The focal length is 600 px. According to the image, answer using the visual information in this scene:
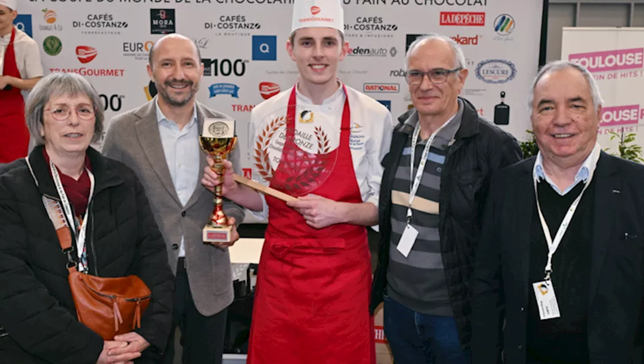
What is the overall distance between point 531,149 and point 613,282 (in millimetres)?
2430

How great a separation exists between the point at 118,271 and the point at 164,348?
1.08ft

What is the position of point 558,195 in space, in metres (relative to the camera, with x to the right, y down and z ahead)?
(0.67, 0.04, 1.73)

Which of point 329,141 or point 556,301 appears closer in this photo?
point 556,301

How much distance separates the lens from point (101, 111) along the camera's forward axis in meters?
2.01

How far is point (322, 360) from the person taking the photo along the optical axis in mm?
2246

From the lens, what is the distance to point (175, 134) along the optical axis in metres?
2.26

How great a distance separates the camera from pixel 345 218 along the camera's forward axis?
2156 mm

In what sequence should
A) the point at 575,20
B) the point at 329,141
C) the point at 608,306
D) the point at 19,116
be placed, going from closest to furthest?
the point at 608,306, the point at 329,141, the point at 19,116, the point at 575,20

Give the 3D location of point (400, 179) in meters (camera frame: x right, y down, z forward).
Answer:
(0.27, -0.01, 2.10)

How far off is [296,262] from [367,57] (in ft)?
13.5

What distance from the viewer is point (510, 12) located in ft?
19.3

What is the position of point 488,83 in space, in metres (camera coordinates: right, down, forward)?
(1.65, -0.98, 6.00)

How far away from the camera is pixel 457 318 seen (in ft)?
6.55

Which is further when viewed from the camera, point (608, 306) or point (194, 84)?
point (194, 84)

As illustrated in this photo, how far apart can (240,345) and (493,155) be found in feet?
5.77

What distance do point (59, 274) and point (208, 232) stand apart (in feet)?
1.65

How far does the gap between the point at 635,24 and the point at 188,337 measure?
12.3 metres

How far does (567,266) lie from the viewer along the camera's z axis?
1.68m

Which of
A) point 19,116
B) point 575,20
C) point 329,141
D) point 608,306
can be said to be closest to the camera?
point 608,306

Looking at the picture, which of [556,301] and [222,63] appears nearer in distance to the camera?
[556,301]

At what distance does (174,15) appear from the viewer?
5.92 m

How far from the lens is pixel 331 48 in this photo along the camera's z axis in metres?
2.20
